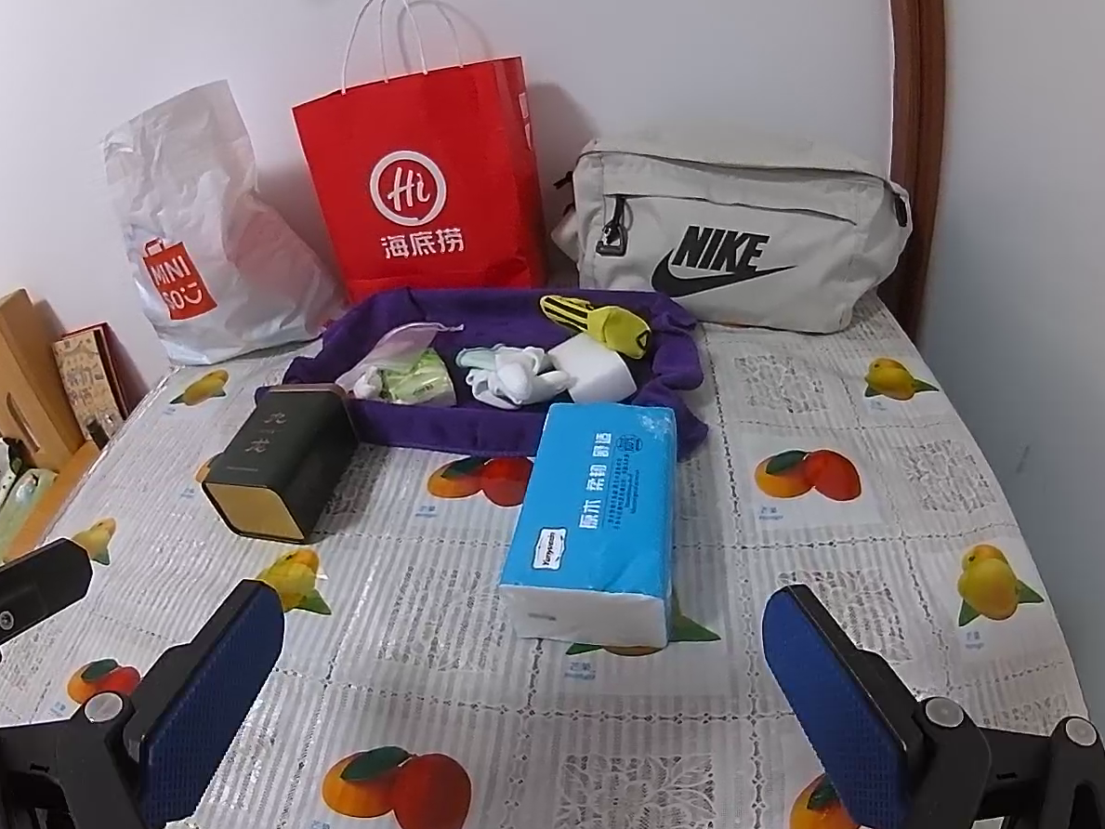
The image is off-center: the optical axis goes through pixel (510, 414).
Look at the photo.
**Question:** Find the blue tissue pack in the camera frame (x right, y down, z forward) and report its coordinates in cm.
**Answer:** (3.2, 7.7, 28.5)

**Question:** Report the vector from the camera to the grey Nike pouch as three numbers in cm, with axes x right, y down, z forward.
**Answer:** (23.5, -18.2, 49.6)

